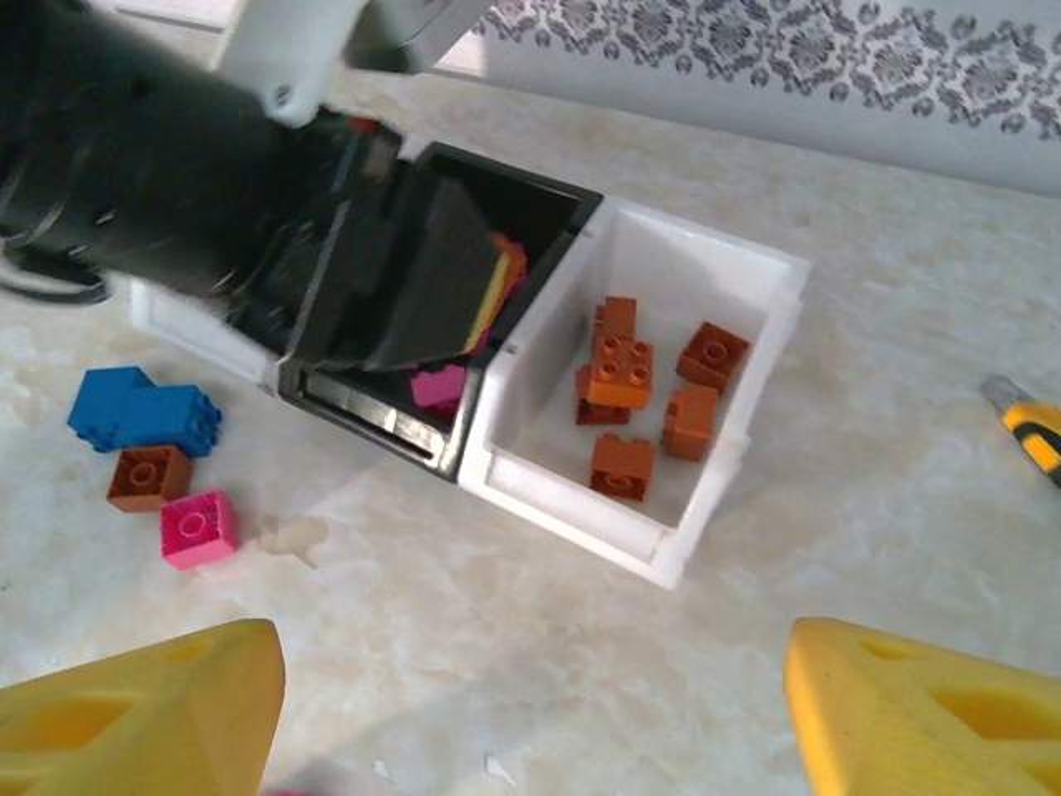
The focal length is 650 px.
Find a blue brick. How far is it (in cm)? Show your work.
Location: (96, 410)
Edges: (84, 440), (126, 366)
Apparent size = √((126 − 84)² + (440 − 366)²) = 85 px
True size ≈ 4.8 cm
Distance = focal length × true size / apparent size = 650 × 4.8 / 85 = 36.7 cm
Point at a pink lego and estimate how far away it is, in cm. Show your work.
Location: (201, 534)
Edges: (188, 498), (207, 562)
Apparent size = √((207 − 188)² + (562 − 498)²) = 67 px
True size ≈ 3.6 cm
Distance = focal length × true size / apparent size = 650 × 3.6 / 67 = 34.9 cm
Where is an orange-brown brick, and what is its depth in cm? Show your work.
Location: (620, 471)
Edges: (593, 461), (651, 472)
Apparent size = √((651 − 593)² + (472 − 461)²) = 59 px
True size ≈ 3.0 cm
Distance = focal length × true size / apparent size = 650 × 3.0 / 59 = 33.1 cm
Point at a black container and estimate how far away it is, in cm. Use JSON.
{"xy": [539, 211], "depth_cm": 40.0}
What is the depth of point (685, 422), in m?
0.347
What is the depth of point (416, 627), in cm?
32.9
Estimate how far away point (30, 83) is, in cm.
11.9
